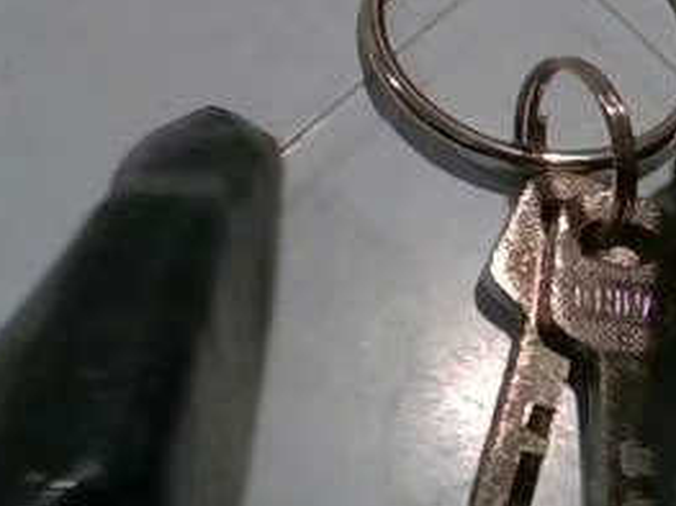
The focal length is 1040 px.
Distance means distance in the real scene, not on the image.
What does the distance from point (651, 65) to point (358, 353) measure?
0.154ft

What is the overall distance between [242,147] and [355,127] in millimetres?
34

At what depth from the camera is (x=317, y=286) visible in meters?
0.105

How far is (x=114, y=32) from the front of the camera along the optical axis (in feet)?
0.376

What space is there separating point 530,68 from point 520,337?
31mm

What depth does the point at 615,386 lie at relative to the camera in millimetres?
107

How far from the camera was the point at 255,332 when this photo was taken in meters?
0.082

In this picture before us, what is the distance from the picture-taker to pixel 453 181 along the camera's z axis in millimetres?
110

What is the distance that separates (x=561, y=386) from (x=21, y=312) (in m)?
0.053

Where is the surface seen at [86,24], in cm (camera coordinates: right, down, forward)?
(-2.8, -2.5, 11.5)

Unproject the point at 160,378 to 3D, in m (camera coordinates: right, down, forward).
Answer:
(-0.011, 0.007, 0.067)

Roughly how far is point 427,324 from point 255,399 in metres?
0.027

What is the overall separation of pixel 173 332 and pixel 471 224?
0.046 meters

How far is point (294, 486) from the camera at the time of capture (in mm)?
96

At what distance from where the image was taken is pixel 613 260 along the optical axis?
0.098 metres

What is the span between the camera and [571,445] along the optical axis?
11.9 centimetres

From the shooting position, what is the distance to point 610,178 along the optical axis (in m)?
0.112

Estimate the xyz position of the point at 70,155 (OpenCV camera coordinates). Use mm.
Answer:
(-27, -10, 107)
